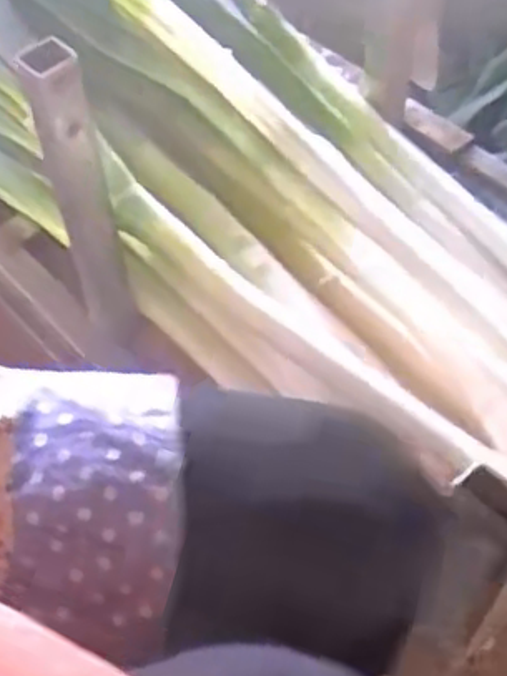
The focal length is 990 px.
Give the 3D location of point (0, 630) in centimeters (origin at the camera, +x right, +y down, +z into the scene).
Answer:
(-7.2, 8.3, 28.7)

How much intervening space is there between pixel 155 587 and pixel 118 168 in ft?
1.165

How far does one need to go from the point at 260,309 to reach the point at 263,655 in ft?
0.995

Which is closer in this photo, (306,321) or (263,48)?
(306,321)

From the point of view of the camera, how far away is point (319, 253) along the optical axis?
674 millimetres

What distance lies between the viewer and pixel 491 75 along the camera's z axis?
1042 millimetres

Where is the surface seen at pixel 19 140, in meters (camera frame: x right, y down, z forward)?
(-0.165, -0.139, 0.683)

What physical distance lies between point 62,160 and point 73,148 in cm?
1.8

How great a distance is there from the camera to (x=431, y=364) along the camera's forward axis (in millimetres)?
622

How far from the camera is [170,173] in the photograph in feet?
2.224

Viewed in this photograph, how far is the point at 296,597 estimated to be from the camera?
36.5 cm

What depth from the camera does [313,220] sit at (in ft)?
2.178

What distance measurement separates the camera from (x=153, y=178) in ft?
2.207

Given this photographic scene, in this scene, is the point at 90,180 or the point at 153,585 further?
the point at 90,180

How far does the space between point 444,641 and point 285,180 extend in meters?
0.303

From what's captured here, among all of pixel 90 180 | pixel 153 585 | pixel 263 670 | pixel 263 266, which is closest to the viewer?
pixel 263 670

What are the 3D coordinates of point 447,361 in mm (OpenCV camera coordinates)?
(116, 13, 605)

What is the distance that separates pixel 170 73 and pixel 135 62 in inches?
1.12

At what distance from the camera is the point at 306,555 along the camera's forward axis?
362 millimetres

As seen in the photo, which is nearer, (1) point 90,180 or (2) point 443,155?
(1) point 90,180

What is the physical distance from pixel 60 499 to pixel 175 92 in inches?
16.86

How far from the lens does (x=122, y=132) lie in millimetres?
676

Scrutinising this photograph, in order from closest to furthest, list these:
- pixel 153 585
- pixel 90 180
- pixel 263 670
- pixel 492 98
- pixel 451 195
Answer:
1. pixel 263 670
2. pixel 153 585
3. pixel 90 180
4. pixel 451 195
5. pixel 492 98
